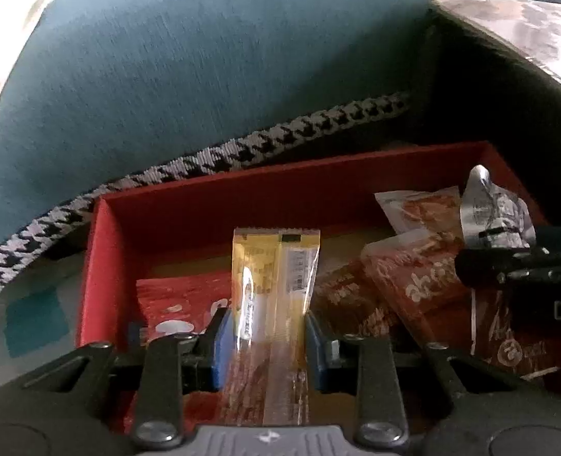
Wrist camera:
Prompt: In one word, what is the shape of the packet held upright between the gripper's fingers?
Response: Rectangular

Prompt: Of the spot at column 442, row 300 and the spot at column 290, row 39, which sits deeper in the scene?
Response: spot at column 290, row 39

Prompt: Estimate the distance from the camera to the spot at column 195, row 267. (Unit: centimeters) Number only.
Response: 27.1

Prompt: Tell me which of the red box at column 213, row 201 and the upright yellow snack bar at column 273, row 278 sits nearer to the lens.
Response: upright yellow snack bar

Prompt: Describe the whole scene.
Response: A black gripper reaches over an open red container holding several wrapped packets, with a shiny yellowish packet standing upright between its fingers. Red and brown packets lie to either side of it. Behind the container is a blue fabric object edged with black-and-white trim.

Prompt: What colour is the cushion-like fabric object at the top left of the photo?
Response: Muted blue

